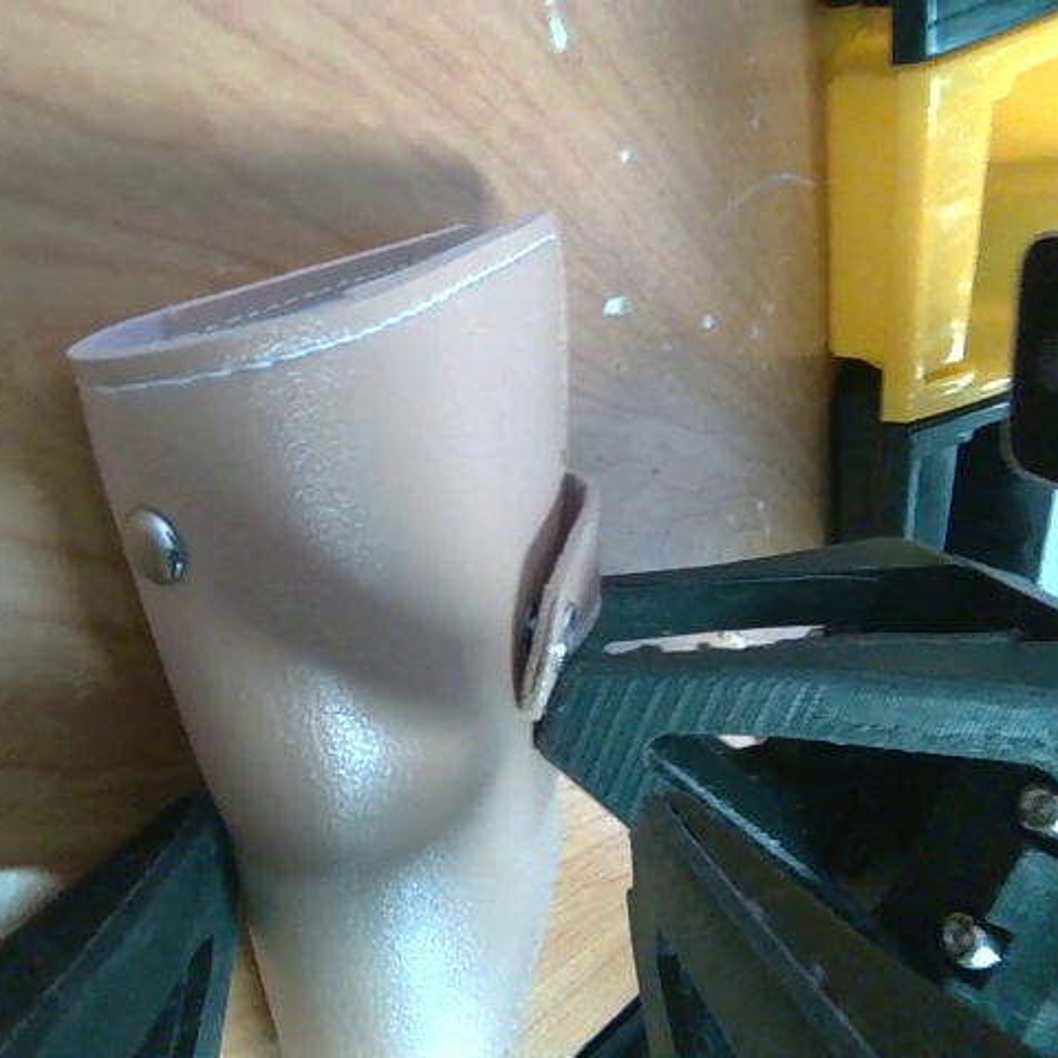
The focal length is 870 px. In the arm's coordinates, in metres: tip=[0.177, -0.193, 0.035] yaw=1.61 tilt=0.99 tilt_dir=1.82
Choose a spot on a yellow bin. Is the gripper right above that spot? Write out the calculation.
Yellow bin: pixel (981, 148)
Going straight down, the gripper lands at: (426, 845)
Offset right in the image ≈ 0.236 m
Offset up in the image ≈ 0.101 m
Image right, in the arm's axes = (cos(yaw), sin(yaw)) = (cos(1.61), sin(1.61)) = (-0.039, 0.999)
Image up, in the arm's axes = (-sin(yaw), cos(yaw)) = (-0.999, -0.039)
Move = offset right · image right + offset up · image up = 0.236 · (-0.039, 0.999) + 0.101 · (-0.999, -0.039) = (-0.110, 0.232) m
Target = tip + move = (0.177, -0.193) + (-0.110, 0.232) = (0.067, 0.039) m
Length of the move = √((-0.110)² + 0.232²) = 0.257 m
Lined up (within 0.02 m)? 0.257 ≥ 0.02, so no
